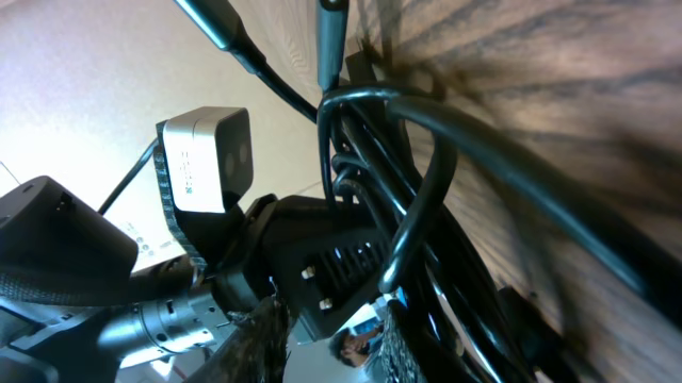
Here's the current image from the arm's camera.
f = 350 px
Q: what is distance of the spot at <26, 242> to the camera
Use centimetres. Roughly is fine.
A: 15 centimetres, roughly.
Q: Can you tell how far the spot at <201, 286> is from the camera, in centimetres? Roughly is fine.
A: The depth is 16 centimetres.
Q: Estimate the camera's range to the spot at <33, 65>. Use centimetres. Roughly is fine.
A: 74 centimetres or so.
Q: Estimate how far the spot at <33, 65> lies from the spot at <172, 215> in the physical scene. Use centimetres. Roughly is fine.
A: About 86 centimetres.
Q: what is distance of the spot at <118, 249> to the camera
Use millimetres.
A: It's 192 millimetres away.
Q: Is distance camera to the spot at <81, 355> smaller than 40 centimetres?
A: yes
